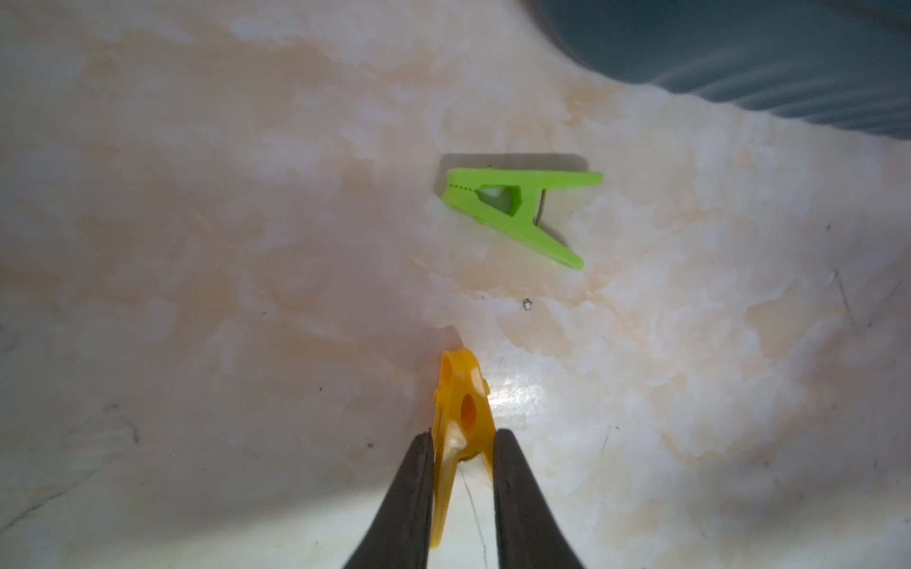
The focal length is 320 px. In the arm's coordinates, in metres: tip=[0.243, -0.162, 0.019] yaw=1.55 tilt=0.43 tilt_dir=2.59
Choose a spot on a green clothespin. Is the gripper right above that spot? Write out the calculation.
Green clothespin: pixel (512, 207)
Going straight down, the gripper lands at: (457, 455)
Gap right in the image: about 0.018 m
Gap up in the image: about 0.069 m
Image right, in the arm's axes = (cos(yaw), sin(yaw)) = (cos(1.55), sin(1.55)) = (0.021, 1.000)
Image up, in the arm's axes = (-sin(yaw), cos(yaw)) = (-1.000, 0.021)
Move = gap right * image right + gap up * image up = 0.018 * (0.021, 1.000) + 0.069 * (-1.000, 0.021) = (-0.069, 0.019) m
Target = tip + move = (0.243, -0.162) + (-0.069, 0.019) = (0.174, -0.143) m
Length of the move = sqrt((-0.069)^2 + 0.019^2) = 0.072 m
Lined up (within 0.02 m)? 0.072 >= 0.02, so no
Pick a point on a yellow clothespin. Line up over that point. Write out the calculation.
Yellow clothespin: pixel (462, 393)
Going straight down, the gripper lands at: (457, 455)
Gap right in the image: about 0.001 m
Gap up in the image: about 0.019 m
Image right, in the arm's axes = (cos(yaw), sin(yaw)) = (cos(1.55), sin(1.55)) = (0.021, 1.000)
Image up, in the arm's axes = (-sin(yaw), cos(yaw)) = (-1.000, 0.021)
Move = gap right * image right + gap up * image up = 0.001 * (0.021, 1.000) + 0.019 * (-1.000, 0.021) = (-0.019, 0.001) m
Target = tip + move = (0.243, -0.162) + (-0.019, 0.001) = (0.224, -0.161) m
Length of the move = sqrt((-0.019)^2 + 0.001^2) = 0.019 m
Lined up before the move (within 0.02 m)? 0.019 < 0.02, so yes
